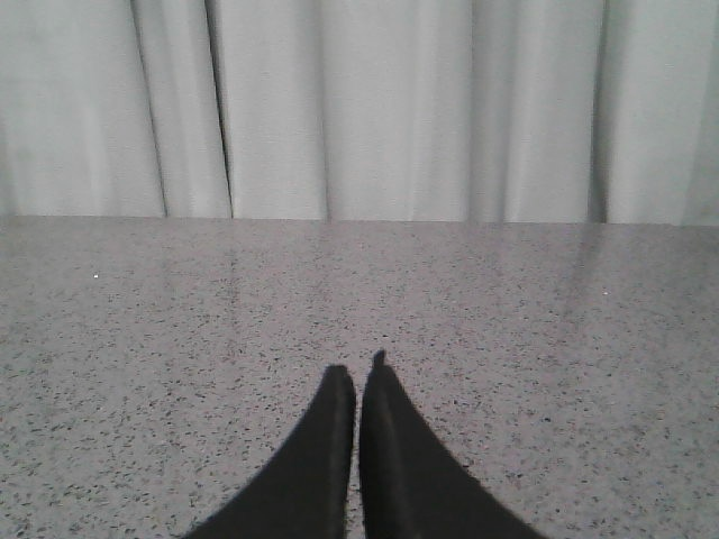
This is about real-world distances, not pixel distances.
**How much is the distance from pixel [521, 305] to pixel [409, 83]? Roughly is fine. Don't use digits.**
Twelve inches.

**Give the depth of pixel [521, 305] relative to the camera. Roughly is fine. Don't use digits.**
Sixteen inches.

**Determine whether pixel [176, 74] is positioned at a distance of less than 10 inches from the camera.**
No.

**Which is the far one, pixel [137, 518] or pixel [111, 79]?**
Pixel [111, 79].

